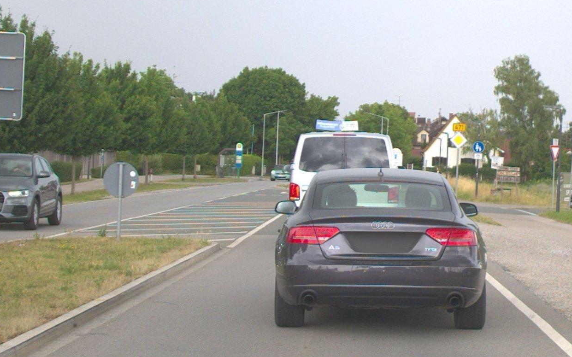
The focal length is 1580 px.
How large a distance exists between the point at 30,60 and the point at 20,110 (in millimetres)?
1670

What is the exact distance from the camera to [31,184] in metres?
32.7

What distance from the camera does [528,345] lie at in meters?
12.8

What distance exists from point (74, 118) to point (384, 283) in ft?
169

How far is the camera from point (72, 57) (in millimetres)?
64509

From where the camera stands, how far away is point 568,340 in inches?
521

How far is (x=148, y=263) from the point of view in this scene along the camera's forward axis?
2063 centimetres

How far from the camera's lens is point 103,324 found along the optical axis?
555 inches

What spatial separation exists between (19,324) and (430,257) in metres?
3.35

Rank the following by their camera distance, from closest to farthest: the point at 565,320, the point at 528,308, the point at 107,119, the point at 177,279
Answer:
1. the point at 565,320
2. the point at 528,308
3. the point at 177,279
4. the point at 107,119

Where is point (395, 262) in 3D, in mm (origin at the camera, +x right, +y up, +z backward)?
(886, -672, -12719)

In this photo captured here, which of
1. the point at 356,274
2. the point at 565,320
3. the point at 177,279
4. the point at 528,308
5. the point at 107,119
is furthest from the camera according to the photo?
the point at 107,119

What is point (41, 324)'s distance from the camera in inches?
508

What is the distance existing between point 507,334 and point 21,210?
20.0 meters

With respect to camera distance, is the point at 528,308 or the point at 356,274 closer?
the point at 356,274

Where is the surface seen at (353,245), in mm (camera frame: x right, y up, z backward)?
(543, -536, -12660)

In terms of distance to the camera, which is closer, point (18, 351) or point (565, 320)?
point (18, 351)

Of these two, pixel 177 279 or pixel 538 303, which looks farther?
pixel 177 279

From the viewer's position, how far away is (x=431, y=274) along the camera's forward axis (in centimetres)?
1251

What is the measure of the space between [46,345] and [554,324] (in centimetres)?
493

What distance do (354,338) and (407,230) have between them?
1107 millimetres

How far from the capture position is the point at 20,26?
64320 millimetres

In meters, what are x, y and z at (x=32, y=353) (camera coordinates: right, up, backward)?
(-1.84, -1.26, -11.53)
